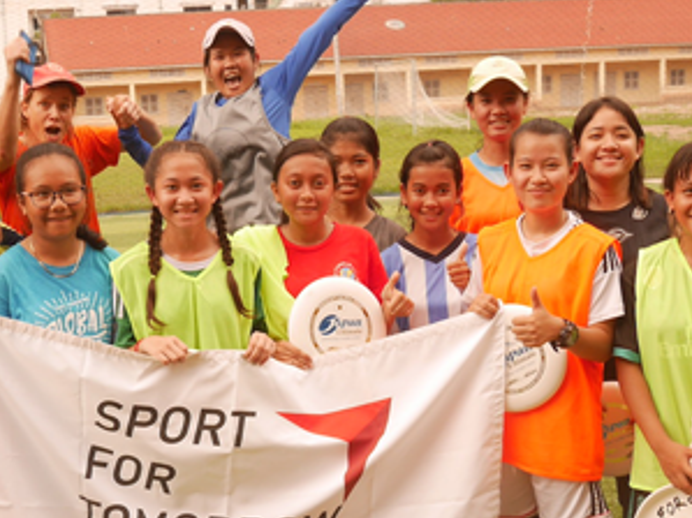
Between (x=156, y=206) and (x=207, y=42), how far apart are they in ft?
4.29

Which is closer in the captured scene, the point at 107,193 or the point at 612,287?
the point at 612,287

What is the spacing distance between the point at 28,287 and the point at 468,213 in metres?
1.62

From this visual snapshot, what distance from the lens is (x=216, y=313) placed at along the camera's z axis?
139 inches

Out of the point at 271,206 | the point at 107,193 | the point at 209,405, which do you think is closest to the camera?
the point at 209,405

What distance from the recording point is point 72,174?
339 centimetres

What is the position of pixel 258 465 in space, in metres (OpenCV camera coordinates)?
(-0.26, 0.61, 3.49)

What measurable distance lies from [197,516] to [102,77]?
32407mm

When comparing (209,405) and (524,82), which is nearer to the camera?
(209,405)

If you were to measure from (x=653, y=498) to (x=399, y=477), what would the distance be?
0.73 meters

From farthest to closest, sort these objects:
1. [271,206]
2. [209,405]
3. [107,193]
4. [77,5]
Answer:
[77,5]
[107,193]
[271,206]
[209,405]

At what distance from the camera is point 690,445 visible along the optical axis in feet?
11.0

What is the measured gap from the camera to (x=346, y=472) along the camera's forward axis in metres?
3.52

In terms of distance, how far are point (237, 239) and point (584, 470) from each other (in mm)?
1264

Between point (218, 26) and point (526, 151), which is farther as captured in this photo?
point (218, 26)

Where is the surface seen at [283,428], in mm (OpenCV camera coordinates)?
(-185, 502, 3490)

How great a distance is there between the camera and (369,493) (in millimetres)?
3551

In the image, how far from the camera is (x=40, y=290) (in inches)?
137

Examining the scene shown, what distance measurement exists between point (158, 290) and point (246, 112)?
4.08ft

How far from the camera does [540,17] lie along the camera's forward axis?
3684cm

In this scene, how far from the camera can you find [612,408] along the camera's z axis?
12.6ft

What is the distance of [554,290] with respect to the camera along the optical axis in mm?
3564

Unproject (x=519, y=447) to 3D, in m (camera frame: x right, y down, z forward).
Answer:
(0.52, 0.57, 3.61)
